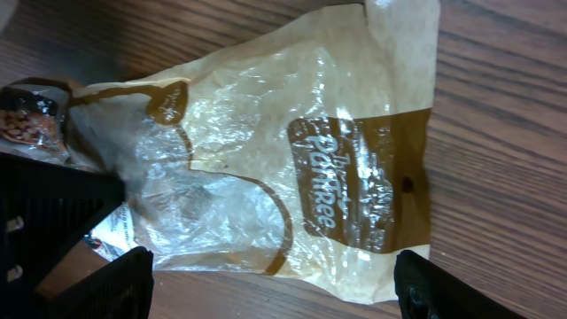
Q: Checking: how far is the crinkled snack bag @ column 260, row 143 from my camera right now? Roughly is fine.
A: 14 centimeters
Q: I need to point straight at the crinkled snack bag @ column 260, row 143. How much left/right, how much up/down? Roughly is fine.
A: 1 centimeter to the left, 2 centimeters up
